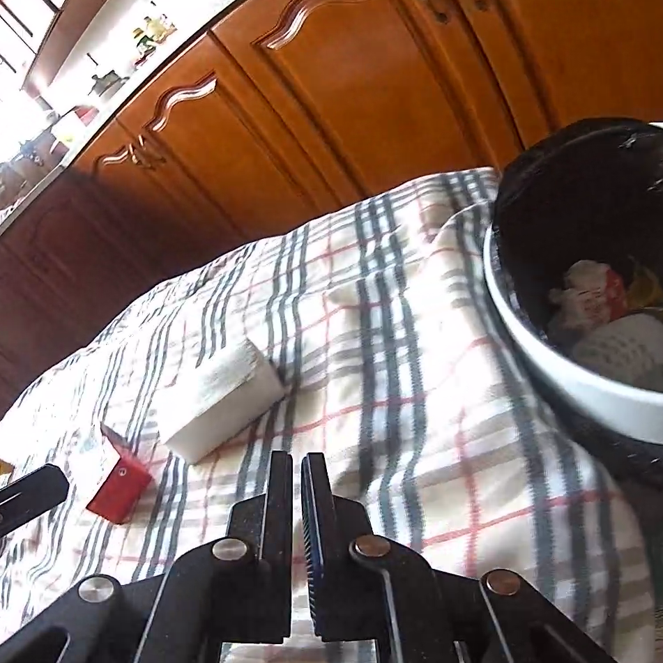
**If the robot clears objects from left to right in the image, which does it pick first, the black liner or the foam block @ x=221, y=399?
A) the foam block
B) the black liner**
A

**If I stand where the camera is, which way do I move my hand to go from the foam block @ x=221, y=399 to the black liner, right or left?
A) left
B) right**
B

